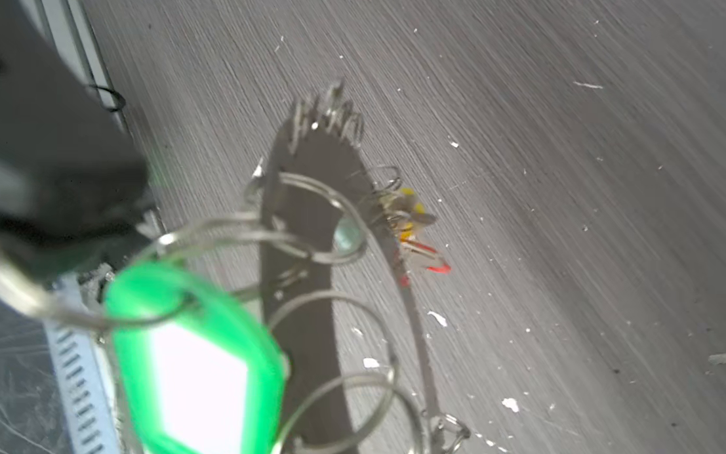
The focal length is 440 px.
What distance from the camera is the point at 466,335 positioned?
1.052ft

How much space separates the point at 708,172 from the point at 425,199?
0.693 feet

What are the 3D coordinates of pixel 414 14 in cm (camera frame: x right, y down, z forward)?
(5.0, -18.5, 40.8)

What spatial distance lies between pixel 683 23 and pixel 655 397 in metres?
0.276

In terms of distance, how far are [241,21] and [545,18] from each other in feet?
0.976

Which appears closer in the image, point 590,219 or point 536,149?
point 590,219

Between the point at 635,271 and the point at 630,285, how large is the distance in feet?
0.035

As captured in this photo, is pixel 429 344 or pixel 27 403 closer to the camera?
pixel 429 344

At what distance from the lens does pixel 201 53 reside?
1.542 ft

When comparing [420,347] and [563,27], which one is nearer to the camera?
[420,347]

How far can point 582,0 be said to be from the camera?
0.363m

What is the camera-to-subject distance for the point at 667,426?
267 mm

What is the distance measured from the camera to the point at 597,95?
13.30 inches

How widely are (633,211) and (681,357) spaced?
0.099 meters

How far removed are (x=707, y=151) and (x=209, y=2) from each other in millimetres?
485

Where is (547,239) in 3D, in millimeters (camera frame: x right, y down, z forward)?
(140, 9, 321)

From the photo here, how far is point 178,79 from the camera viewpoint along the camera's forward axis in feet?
1.541

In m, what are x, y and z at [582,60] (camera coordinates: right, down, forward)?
(0.183, -0.130, 0.349)

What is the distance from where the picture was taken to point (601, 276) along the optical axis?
302mm

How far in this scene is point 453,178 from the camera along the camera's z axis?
0.355 m

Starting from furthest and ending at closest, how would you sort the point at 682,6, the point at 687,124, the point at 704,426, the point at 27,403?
the point at 27,403, the point at 682,6, the point at 687,124, the point at 704,426

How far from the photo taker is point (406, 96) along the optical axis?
0.388 m

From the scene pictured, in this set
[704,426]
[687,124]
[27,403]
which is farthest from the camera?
[27,403]
